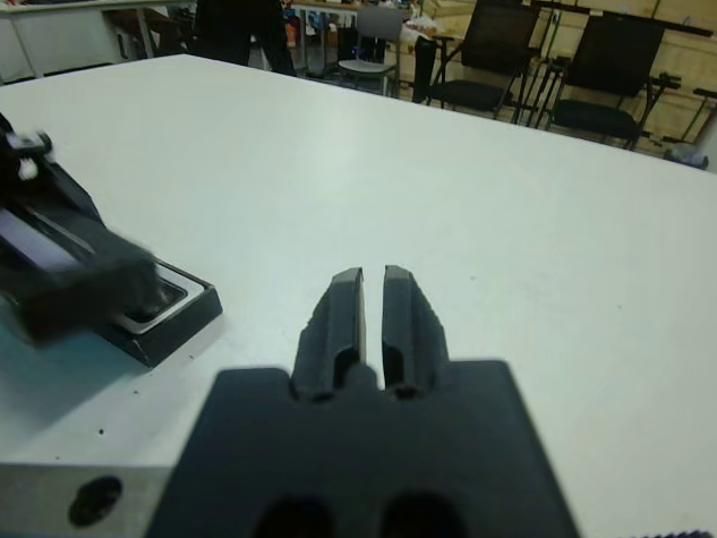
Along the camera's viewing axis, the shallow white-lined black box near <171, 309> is 18.1 cm out.
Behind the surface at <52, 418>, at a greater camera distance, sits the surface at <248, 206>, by 15.8 cm.
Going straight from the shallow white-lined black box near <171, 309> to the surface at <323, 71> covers 376.2 cm.
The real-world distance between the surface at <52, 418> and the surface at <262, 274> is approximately 13.0 cm.
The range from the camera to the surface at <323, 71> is 339.8 cm.
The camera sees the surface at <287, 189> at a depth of 33.9 cm.
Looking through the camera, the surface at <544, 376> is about 18.2 cm away.
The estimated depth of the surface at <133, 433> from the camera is 14.9 cm.
